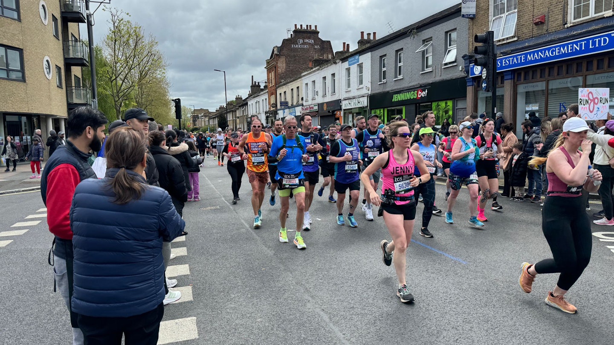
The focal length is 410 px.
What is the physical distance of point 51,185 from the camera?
8.48 ft

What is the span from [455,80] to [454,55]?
1200 mm

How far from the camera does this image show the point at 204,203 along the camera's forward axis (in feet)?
33.6

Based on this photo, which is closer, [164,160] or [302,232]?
[164,160]

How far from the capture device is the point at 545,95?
15.5 metres

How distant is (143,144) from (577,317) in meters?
3.91

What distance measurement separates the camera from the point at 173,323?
3.81 meters

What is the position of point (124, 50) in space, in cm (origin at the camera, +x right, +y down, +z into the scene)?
(-1330, -892, 3016)

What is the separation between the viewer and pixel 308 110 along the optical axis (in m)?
39.2

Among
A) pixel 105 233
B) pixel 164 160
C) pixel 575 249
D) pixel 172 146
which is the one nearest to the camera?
pixel 105 233

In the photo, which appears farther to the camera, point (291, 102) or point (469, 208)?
point (291, 102)

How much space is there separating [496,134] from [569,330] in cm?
489

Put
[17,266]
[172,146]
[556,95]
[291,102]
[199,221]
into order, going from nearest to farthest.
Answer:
[17,266], [172,146], [199,221], [556,95], [291,102]

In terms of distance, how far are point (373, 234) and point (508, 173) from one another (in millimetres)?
5176

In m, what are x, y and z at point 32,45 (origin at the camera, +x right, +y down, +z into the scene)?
(-15.28, -7.09, 23.02)

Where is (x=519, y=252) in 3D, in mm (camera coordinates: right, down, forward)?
(2896, 1095, 5629)

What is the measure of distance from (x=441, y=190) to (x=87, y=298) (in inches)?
410

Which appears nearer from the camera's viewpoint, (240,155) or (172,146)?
(172,146)

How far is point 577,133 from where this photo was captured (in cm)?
377

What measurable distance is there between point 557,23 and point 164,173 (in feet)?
49.8

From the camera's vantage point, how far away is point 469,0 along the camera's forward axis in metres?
17.6

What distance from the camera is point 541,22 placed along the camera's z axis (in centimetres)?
1498

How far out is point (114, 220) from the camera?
2.09 meters
